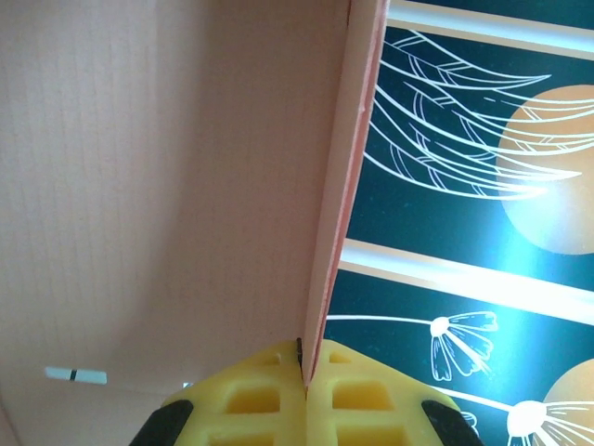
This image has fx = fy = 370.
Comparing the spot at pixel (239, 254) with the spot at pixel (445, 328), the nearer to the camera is the spot at pixel (239, 254).
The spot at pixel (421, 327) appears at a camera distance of 49.2 cm.
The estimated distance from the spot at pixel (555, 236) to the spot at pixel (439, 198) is 16.0 cm.
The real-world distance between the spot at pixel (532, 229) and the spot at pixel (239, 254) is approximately 50.8 cm.
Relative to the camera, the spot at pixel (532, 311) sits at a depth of 48.2 cm.
